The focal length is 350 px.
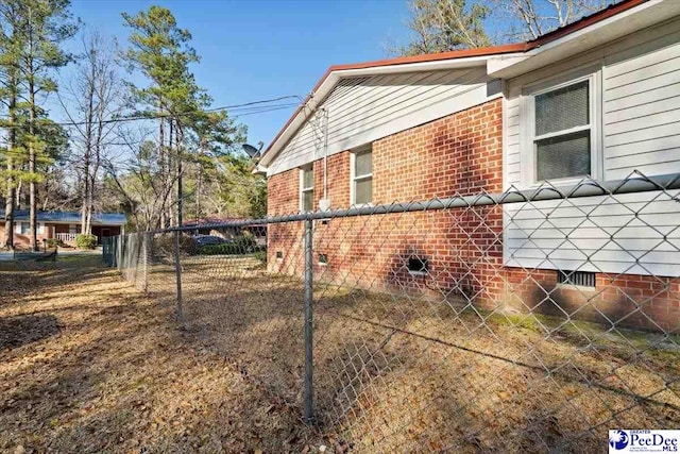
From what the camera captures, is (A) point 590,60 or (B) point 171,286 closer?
(A) point 590,60

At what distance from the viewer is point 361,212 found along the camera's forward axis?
169 centimetres

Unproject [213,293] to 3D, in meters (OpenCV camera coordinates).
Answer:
(-1.98, 1.05, 5.40)

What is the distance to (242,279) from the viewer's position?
603cm

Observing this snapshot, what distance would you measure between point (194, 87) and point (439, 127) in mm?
17956

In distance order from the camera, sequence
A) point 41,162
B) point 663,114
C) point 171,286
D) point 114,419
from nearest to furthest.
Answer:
point 114,419
point 663,114
point 171,286
point 41,162

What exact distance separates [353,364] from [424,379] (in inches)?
23.9

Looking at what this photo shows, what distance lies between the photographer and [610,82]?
3.80 meters

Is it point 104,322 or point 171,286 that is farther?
point 171,286

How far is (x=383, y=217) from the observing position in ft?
19.7

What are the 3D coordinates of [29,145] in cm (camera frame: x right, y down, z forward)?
(-1521, -400, 1691)

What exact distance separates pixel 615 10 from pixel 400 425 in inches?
171

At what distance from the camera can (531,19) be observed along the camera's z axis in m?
14.2

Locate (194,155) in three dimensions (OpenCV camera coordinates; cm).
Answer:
(-826, -405, 1967)

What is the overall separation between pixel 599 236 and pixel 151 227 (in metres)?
19.2

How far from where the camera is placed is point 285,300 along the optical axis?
5.71 metres

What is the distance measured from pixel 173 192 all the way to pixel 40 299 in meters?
15.8

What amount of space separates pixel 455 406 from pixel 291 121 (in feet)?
25.8

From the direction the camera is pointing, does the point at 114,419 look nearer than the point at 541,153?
Yes

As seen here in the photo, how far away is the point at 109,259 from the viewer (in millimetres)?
12430

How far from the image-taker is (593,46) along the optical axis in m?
3.86

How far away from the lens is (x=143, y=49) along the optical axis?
1836cm

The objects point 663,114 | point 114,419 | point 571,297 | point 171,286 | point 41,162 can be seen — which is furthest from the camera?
point 41,162
